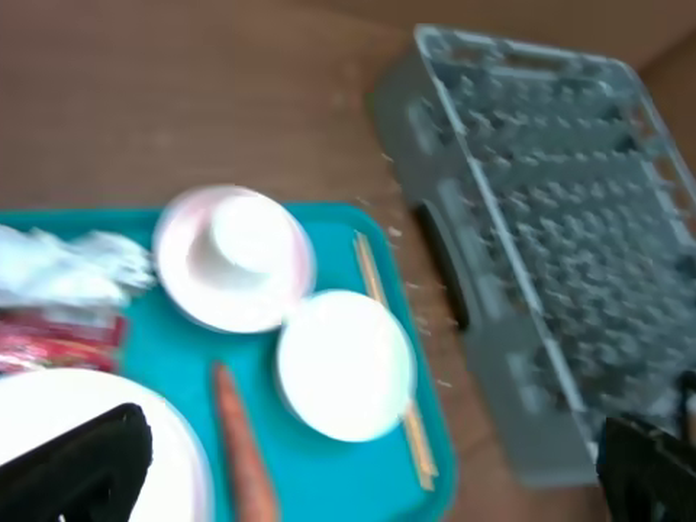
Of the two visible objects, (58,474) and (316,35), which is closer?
(58,474)

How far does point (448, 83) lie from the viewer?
588 mm

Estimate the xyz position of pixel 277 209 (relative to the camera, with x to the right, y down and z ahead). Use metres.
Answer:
(-0.051, -0.038, 0.353)

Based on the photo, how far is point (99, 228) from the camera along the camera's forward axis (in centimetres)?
36.7

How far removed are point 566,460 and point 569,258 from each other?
232mm

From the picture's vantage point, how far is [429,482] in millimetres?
422

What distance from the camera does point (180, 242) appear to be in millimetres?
345

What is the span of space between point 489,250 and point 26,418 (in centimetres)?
39.2

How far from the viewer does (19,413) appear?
0.301m

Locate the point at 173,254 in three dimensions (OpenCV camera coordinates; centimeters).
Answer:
(-12.3, -0.5, 34.1)

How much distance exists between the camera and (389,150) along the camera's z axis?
0.551 metres

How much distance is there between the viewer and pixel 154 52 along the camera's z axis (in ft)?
1.497

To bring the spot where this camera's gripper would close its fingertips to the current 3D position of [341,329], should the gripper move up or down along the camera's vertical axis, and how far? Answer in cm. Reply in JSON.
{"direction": "down", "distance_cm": 2.3}

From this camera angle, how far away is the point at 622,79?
0.745 meters

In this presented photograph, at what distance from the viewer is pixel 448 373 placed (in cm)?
48.2

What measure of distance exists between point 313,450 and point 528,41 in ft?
2.287

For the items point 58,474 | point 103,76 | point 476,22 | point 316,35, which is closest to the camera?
point 58,474

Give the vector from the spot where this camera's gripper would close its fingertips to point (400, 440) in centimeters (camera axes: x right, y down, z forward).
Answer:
(4.4, 12.8, 32.9)

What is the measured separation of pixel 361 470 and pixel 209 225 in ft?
0.784

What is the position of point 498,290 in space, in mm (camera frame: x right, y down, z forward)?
(150, 30, 460)

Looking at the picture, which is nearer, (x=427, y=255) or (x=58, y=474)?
(x=58, y=474)

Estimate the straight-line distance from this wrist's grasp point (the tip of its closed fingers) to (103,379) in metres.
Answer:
0.281

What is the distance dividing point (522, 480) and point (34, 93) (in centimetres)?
56.7

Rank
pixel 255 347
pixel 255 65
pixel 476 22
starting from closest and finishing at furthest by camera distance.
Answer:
pixel 255 347 → pixel 255 65 → pixel 476 22

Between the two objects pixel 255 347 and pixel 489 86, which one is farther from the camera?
pixel 489 86

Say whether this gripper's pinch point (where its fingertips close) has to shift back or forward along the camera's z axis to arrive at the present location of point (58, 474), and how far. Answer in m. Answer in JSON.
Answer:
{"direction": "back", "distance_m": 0.024}

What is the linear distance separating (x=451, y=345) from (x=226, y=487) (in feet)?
0.858
